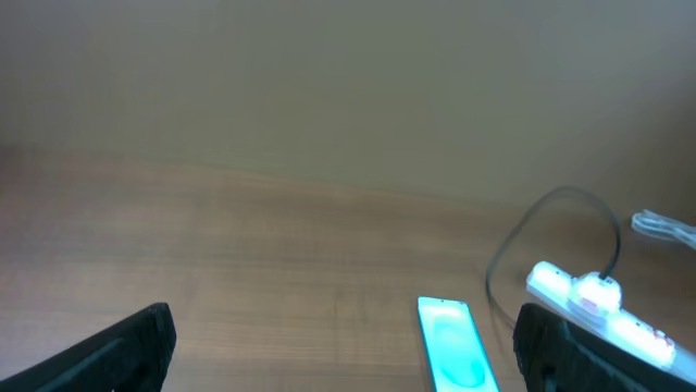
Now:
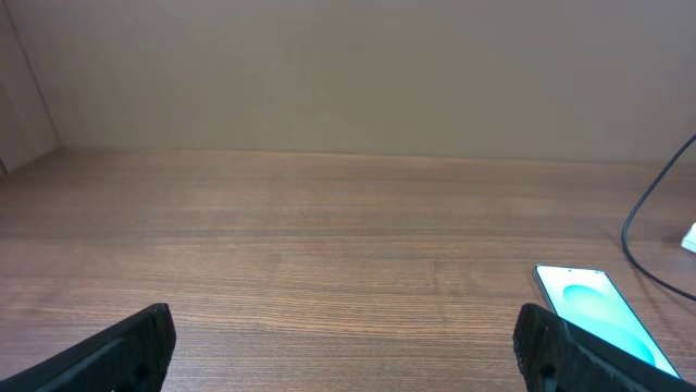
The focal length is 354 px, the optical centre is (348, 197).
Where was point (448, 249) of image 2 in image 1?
[350, 279]
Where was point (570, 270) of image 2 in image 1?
[442, 301]
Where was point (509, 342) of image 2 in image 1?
[385, 363]
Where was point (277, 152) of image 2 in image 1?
[204, 168]
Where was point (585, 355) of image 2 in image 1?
on the gripper
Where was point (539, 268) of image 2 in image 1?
[420, 299]
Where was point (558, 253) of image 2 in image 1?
[437, 286]
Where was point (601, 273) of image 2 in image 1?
[464, 304]
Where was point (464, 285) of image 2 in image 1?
[358, 313]
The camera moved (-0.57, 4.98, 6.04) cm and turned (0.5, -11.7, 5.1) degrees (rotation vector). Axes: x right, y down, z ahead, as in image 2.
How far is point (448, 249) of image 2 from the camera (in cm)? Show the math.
Match in image 1: (350, 279)
Lens distortion: small
Corrected for the turn = (350, 279) rotated by (-0.5, 11.7, -5.1) degrees = (431, 281)
Shift in y = 281 - 249 = 32 px
Pixels from centre = 281 - 197 = 84 px
Depth = (focal length * move down - pixels from centre * move ahead) / shift = (354 * 4.98 - 84 * 6.04) / 32 = (1762.92 - 507.36) / 32 = 1255.56 / 32 = 39.2 cm
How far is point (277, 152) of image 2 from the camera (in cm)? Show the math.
Match in image 1: (204, 168)
Lens distortion: small
Corrected for the turn = (204, 168) rotated by (-0.5, 11.7, -5.1) degrees = (281, 182)
Shift in y = 182 - 152 = 30 px
Pixels from centre = 182 - 197 = -15 px
Depth = (focal length * move down - pixels from centre * move ahead) / shift = (354 * 4.98 - (-15) * 6.04) / 30 = (1762.92 - (-90.6)) / 30 = 1853.52 / 30 = 61.8 cm
